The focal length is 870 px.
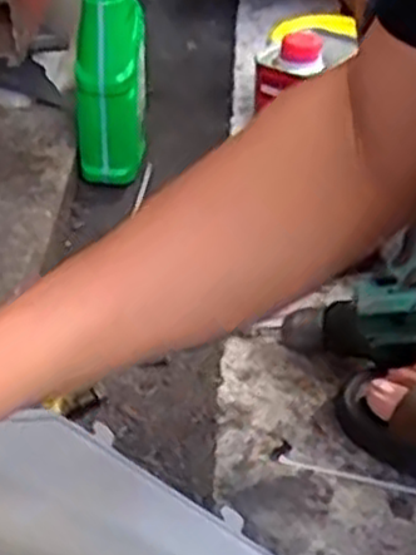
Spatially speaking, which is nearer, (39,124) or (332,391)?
(332,391)

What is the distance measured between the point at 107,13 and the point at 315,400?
420 millimetres

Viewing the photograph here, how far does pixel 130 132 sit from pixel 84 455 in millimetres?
436

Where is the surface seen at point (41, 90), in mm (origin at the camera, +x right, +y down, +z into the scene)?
(-193, -217, 999)

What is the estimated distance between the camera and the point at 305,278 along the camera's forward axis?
1.382ft

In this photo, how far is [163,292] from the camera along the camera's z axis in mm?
409

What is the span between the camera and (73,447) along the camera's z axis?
1.905ft

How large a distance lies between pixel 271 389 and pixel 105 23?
0.39 metres

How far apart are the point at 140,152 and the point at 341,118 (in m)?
0.55

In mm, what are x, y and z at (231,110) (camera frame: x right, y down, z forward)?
(29, -210, 1100)

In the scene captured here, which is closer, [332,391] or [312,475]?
[312,475]

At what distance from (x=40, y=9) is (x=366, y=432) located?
627mm

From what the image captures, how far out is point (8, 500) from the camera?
55.2 centimetres

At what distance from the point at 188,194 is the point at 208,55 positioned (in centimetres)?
82.4

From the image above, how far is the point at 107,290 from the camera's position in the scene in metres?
0.41

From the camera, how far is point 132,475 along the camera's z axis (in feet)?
1.93

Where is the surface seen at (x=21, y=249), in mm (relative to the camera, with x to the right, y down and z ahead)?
(-169, -25, 785)

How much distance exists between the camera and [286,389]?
71.5cm

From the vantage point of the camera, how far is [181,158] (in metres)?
1.04

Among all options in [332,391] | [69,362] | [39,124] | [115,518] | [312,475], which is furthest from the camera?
[39,124]

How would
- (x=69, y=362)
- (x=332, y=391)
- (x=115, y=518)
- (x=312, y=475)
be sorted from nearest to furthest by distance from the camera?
(x=69, y=362) < (x=115, y=518) < (x=312, y=475) < (x=332, y=391)

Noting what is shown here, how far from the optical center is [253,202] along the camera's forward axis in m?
0.41
